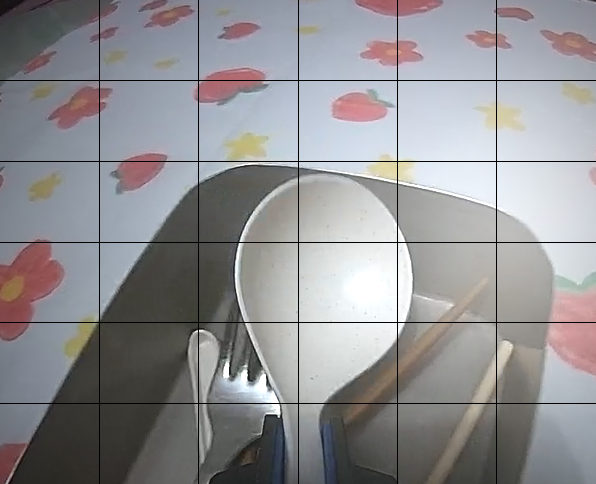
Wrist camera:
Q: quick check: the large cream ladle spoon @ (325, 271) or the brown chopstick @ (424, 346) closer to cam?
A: The large cream ladle spoon
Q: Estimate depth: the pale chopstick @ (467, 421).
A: 5.7 in
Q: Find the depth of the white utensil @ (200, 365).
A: 6.8 in
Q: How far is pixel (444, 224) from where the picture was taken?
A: 6.0 in
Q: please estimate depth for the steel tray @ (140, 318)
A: 6.0 in
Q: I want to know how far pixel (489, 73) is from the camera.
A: 11.9 in
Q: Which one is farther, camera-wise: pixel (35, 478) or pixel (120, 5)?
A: Pixel (120, 5)
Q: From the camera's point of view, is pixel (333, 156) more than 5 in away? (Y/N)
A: Y
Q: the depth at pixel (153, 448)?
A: 6.3 in
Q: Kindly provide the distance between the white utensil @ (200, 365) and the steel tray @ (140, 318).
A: 1.3 in
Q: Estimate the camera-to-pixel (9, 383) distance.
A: 7.5 in
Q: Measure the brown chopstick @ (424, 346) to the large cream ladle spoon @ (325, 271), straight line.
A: 2.0 in
